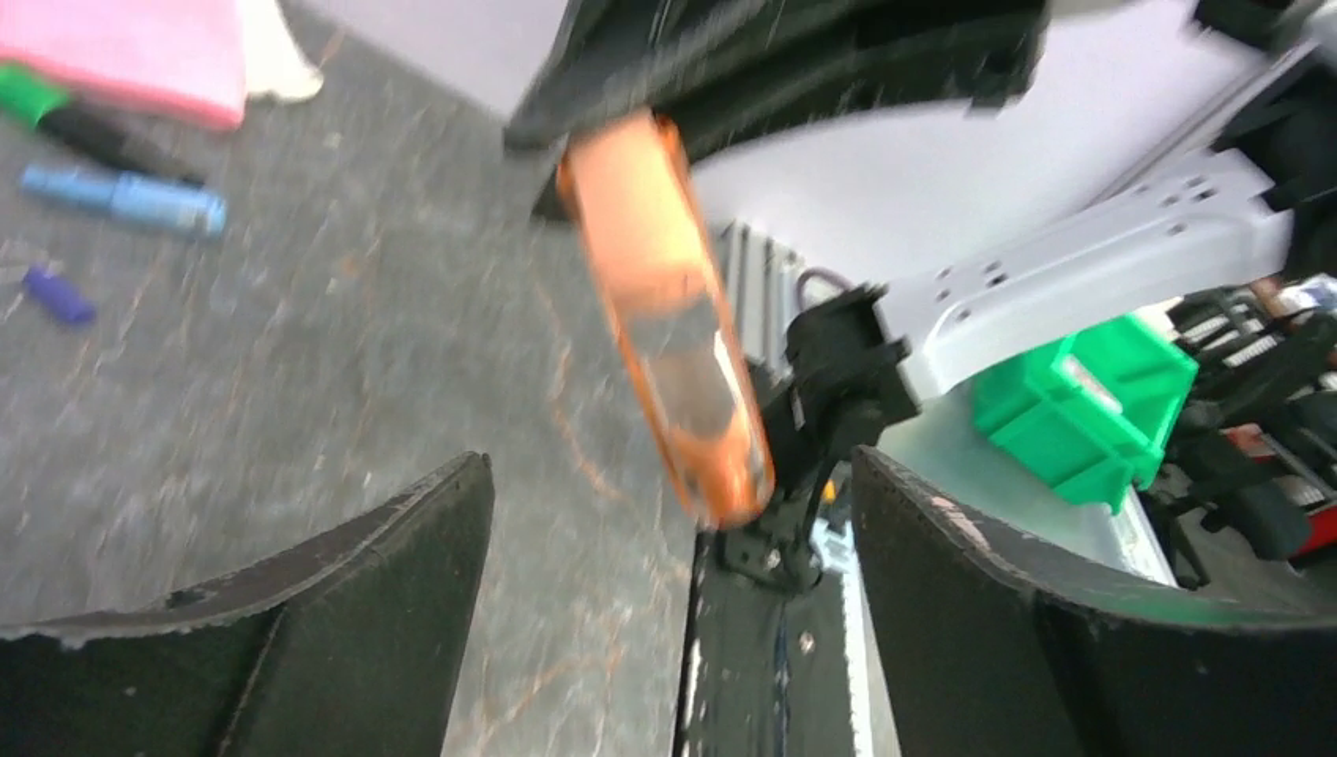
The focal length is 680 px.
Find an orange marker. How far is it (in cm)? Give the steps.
Pixel: (625, 185)
Edges: (607, 127), (739, 524)
Size in pixels = √((739 - 607)² + (524 - 127)²) = 418 px
True size ≈ 8.7 cm
Distance = focal length × true size / size in pixels = 680 × 8.7 / 418 = 14.2 cm
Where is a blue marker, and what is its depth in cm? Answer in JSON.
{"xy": [183, 208], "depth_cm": 36.7}
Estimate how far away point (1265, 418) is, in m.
2.43
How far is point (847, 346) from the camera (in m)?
0.41
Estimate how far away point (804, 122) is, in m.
0.17
